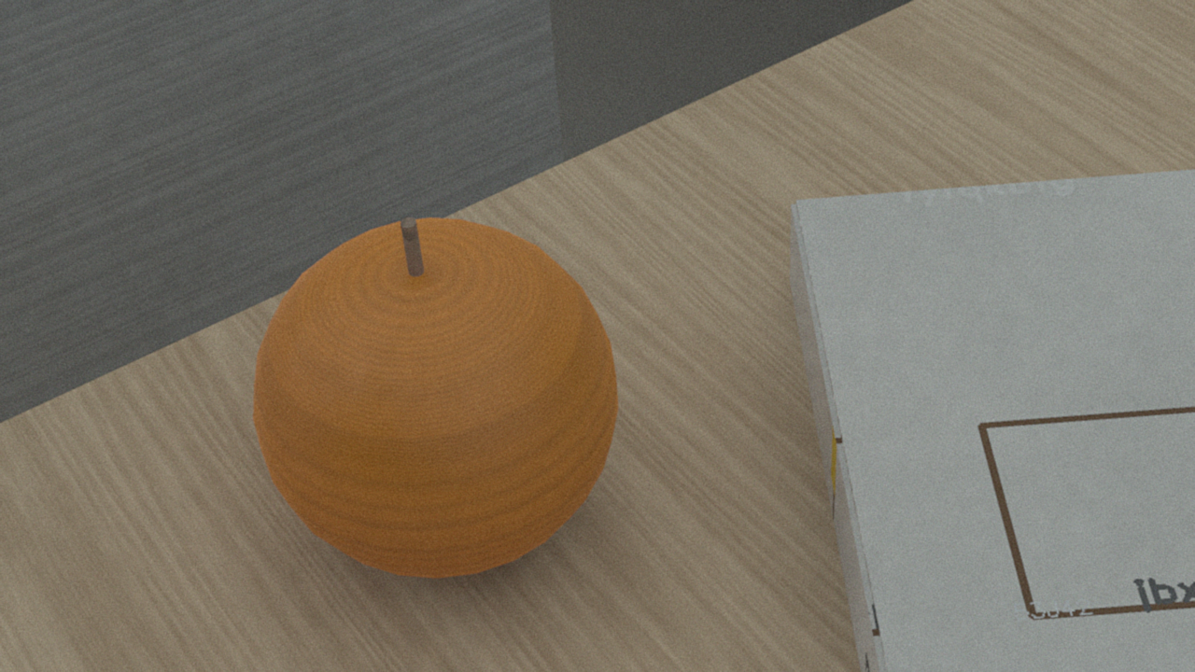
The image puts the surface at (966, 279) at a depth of 352mm.
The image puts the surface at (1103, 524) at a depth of 308mm.
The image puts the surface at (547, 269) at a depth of 318mm.
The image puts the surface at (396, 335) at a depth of 301mm.
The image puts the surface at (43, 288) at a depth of 719mm.
